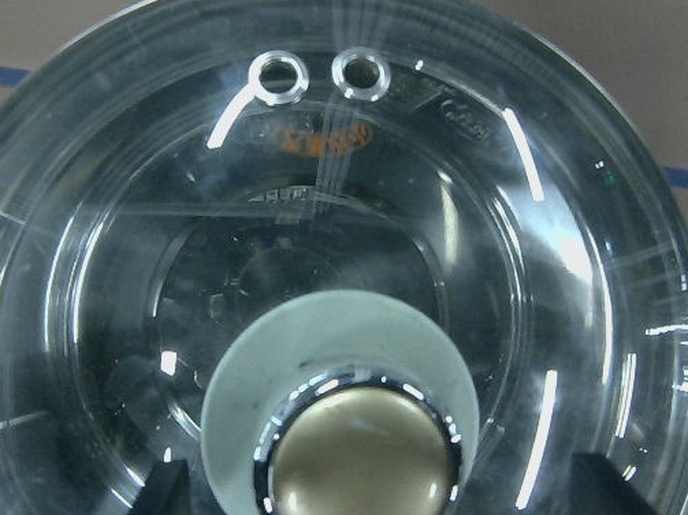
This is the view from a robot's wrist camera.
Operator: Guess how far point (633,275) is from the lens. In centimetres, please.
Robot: 20.8 centimetres
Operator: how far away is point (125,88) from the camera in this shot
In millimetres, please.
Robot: 190 millimetres
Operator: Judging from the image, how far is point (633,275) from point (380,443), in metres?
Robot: 0.117 metres
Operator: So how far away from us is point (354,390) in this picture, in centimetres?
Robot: 13.7 centimetres
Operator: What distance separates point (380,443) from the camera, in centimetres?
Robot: 13.7 centimetres
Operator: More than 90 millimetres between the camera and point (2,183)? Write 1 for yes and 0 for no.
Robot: 1
